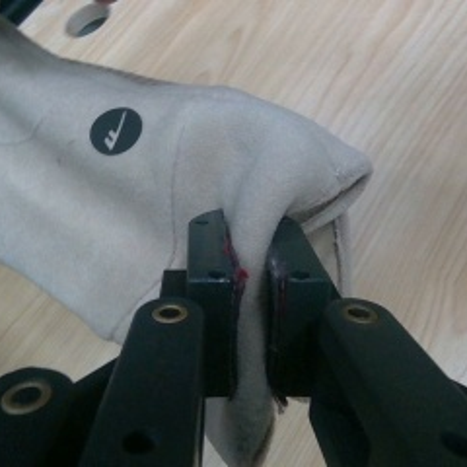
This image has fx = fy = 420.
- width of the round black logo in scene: 1.7 cm
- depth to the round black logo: 13.3 cm
